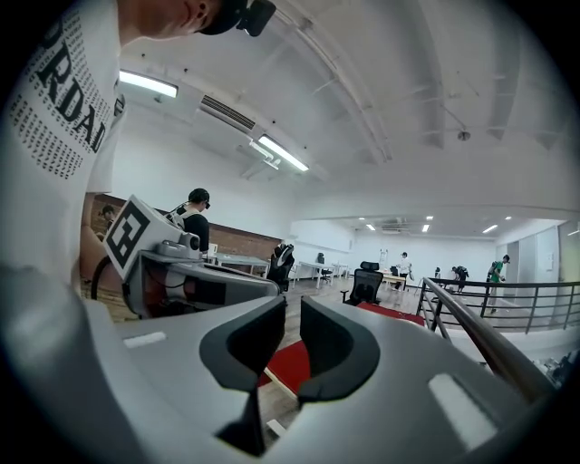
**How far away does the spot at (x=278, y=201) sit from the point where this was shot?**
I'd estimate 377 centimeters.

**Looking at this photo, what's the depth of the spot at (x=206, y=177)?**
That's 250 centimeters.

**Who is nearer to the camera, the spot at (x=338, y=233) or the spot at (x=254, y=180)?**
The spot at (x=254, y=180) is closer.

